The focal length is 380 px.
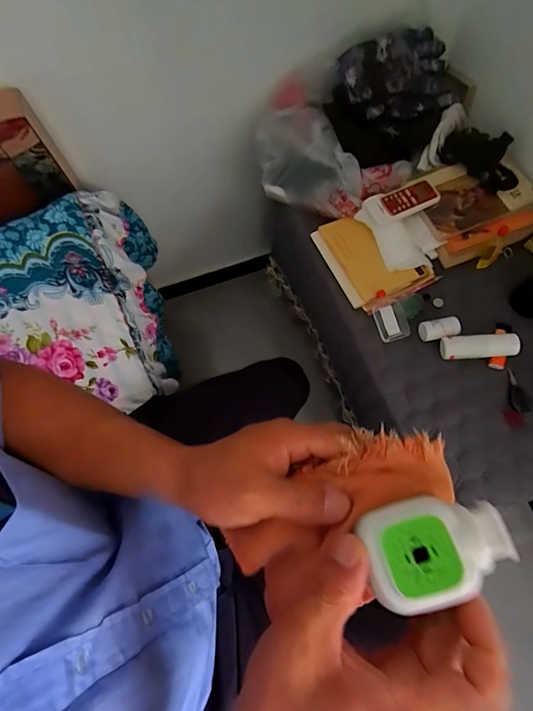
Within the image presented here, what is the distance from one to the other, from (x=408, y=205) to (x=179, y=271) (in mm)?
754

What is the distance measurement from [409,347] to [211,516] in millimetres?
525

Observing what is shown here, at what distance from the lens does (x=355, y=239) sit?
725 mm

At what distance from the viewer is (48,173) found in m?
0.728

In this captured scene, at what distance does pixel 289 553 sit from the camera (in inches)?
9.62

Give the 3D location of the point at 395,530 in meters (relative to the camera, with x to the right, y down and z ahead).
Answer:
(0.070, 0.095, 0.207)

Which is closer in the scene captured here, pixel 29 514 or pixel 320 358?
pixel 29 514

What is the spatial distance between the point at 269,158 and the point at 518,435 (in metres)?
0.662

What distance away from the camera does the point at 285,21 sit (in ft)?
2.132

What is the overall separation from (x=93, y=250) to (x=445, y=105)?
720mm

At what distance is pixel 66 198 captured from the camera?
70.3cm

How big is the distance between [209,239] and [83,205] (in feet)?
1.548

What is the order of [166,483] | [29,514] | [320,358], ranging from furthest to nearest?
[320,358] → [166,483] → [29,514]

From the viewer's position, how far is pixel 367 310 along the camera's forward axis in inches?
27.24

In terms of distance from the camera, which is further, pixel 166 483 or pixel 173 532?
pixel 173 532

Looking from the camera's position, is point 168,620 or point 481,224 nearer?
point 168,620

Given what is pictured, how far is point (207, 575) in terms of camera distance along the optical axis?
0.401 m

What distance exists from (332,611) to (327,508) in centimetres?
5.3

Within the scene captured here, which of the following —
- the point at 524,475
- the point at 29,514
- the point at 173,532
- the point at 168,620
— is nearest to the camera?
the point at 29,514

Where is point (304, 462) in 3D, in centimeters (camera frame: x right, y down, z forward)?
(2.6, 7.4, 26.4)

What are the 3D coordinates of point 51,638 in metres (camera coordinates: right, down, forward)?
(-0.122, 0.161, 0.217)

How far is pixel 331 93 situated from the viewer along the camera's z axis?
750 mm

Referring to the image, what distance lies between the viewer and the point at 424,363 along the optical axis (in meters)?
0.659
